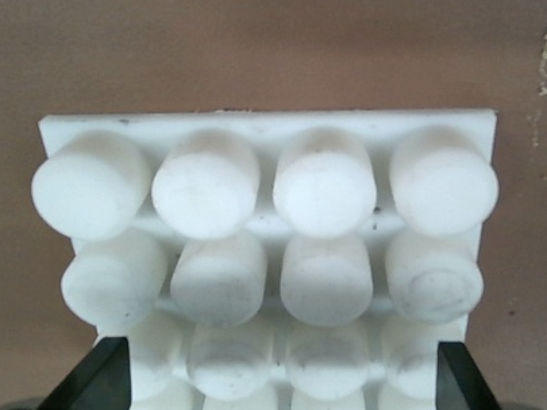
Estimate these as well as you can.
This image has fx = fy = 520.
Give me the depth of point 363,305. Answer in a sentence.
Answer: Along the camera's viewing axis, point 363,305 is 15.7cm out.
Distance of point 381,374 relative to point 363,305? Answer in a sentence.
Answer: distance from point 363,305 to point 381,374 is roughly 4.3cm
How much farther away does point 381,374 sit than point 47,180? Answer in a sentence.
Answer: Along the optical axis, point 381,374 is offset behind point 47,180 by 4.7cm.
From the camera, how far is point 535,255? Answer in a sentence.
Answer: In this image, the depth of point 535,255 is roughly 16.5cm.
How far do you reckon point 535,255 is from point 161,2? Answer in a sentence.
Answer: The vector from point 535,255 to point 161,2 has a length of 13.7cm.
